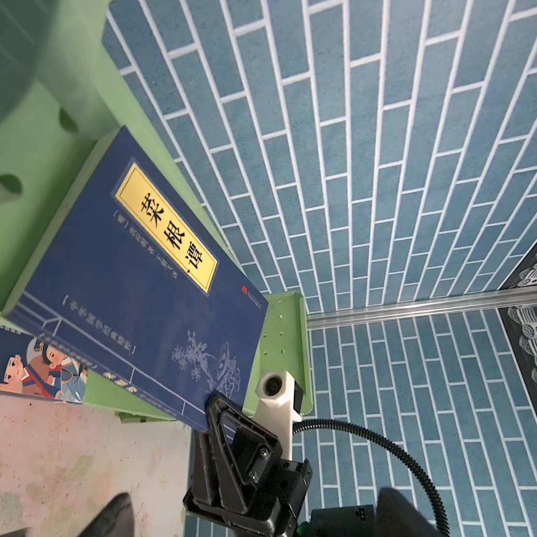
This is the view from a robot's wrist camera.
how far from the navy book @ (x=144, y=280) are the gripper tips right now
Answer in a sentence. I estimate 13.8 cm.
